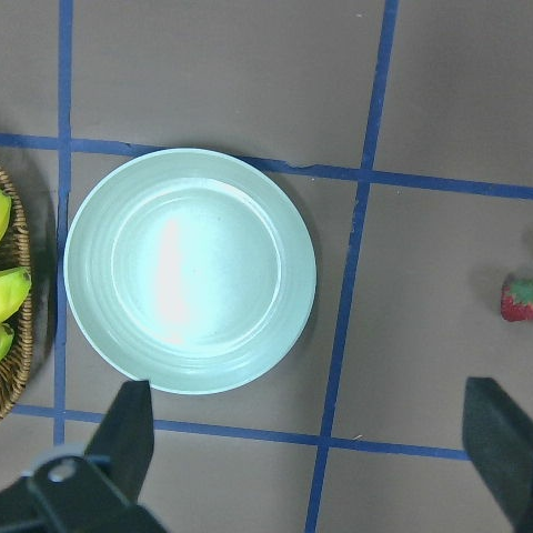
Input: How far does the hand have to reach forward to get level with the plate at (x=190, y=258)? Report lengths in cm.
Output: About 26.4 cm
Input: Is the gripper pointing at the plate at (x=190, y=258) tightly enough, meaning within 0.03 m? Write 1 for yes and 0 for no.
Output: 0
